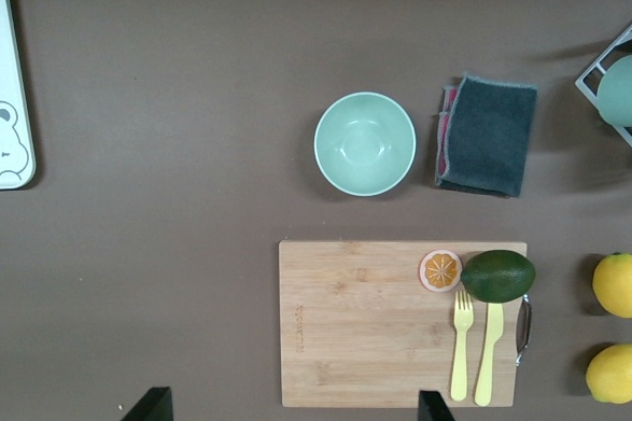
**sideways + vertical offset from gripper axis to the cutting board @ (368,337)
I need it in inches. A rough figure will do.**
Go 3 inches to the right and 4 inches down.

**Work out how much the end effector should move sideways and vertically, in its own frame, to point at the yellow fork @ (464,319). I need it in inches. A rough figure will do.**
Aligning the claw with the yellow fork @ (464,319) in the tool frame takes 8 inches to the right and 3 inches down.

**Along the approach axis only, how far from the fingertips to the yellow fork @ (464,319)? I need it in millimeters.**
It's 389 millimeters.

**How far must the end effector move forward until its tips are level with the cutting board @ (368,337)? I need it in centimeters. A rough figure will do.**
That'd be 40 centimeters.

